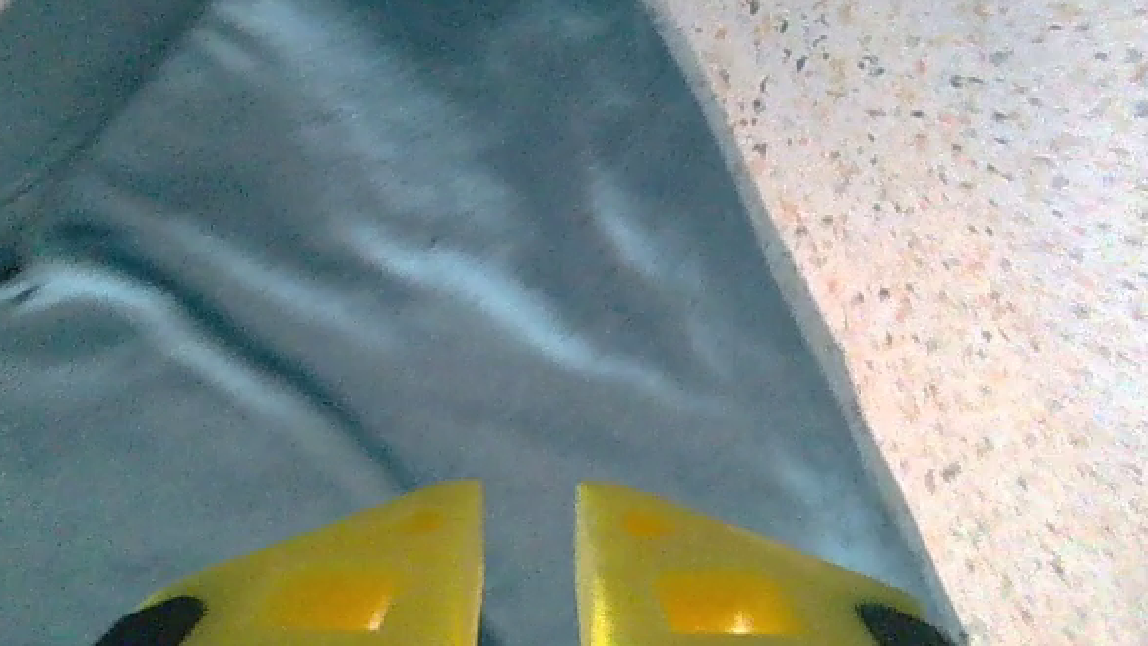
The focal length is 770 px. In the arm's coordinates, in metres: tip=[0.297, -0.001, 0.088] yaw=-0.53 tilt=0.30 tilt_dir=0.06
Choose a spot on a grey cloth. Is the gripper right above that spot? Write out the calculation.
Grey cloth: pixel (402, 231)
Where the gripper would land: (444, 305)
Error right in the image ≈ -0.007 m
Error up in the image ≈ 0.017 m
Image right, in the arm's axes = (cos(yaw), sin(yaw)) = (cos(-0.53), sin(-0.53)) = (0.863, -0.506)
Image up, in the arm's axes = (-sin(yaw), cos(yaw)) = (0.506, 0.863)
Move = error right · image right + error up · image up = -0.007 · (0.863, -0.506) + 0.017 · (0.506, 0.863) = (0.003, 0.018) m
New position = tip + move = (0.297, -0.001) + (0.003, 0.018) = (0.300, 0.017) m
Length of the move = √(0.003² + 0.018²) = 0.018 m
Lined up (within 0.02 m)? 0.018 < 0.02, so yes
